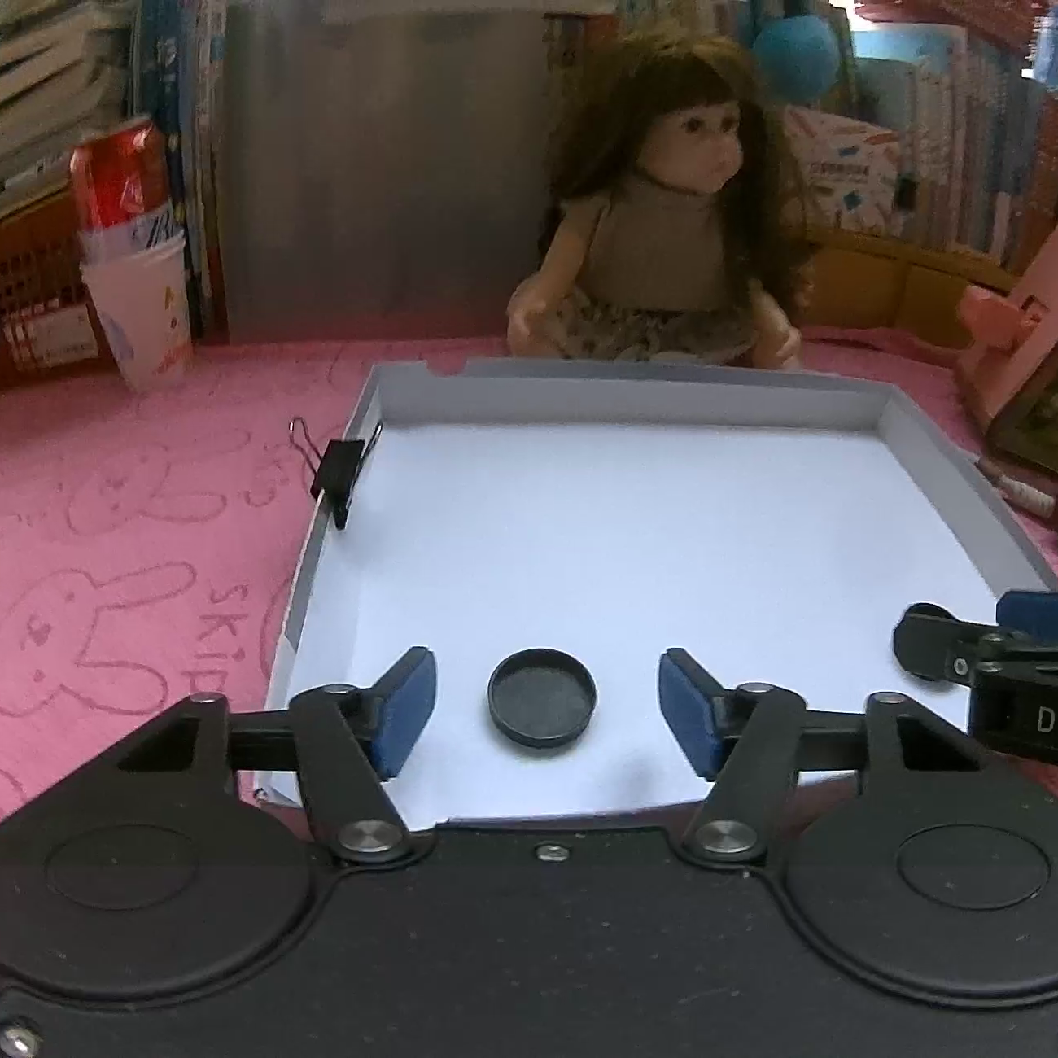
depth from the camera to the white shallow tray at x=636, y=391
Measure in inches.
12.3 in
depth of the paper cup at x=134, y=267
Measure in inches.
11.2 in
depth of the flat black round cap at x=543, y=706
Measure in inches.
7.2 in
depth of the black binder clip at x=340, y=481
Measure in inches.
8.6 in
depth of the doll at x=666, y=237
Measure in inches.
13.3 in
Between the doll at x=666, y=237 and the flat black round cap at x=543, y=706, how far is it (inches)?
11.2 in
